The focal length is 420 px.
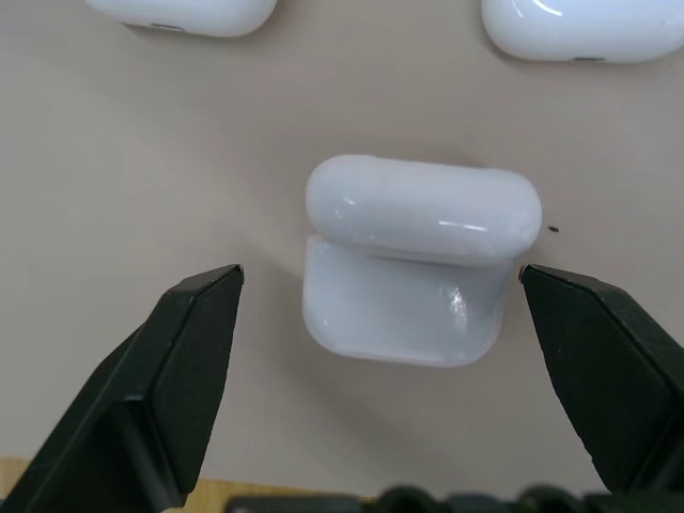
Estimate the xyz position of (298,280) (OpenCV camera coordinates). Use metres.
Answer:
(-0.011, 0.006, 0.110)

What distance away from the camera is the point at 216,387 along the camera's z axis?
0.266ft

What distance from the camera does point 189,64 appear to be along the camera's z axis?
107 mm

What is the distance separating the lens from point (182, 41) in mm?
106

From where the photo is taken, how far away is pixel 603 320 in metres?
0.071

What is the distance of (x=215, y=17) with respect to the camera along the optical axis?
0.314 feet

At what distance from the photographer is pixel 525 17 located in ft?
0.295

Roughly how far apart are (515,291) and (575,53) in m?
0.058

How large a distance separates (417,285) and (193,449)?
59mm

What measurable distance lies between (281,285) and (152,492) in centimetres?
5.6

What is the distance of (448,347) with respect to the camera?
10.1 cm

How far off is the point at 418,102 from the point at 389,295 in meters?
0.049

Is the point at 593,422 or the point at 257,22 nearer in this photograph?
the point at 593,422

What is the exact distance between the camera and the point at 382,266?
0.101 meters

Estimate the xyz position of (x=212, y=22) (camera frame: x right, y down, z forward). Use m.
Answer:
(-0.030, -0.055, 0.097)

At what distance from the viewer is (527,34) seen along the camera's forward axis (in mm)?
92

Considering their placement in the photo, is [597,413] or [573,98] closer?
[597,413]

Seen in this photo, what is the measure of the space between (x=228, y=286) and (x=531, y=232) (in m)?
0.063

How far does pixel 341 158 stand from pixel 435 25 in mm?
50

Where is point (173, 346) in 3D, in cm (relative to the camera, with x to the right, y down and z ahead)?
(-2.6, 1.4, 6.4)

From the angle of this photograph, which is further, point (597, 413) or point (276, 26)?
point (276, 26)
